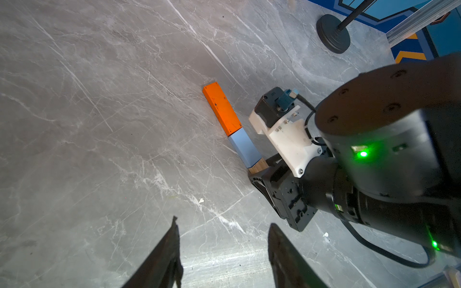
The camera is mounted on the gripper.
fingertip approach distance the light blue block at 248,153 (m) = 0.175
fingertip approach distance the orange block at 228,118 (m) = 0.203
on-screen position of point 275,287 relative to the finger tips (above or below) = below
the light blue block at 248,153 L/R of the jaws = right
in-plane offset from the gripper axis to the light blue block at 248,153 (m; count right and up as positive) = 0.039, -0.053
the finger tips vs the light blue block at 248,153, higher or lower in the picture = lower
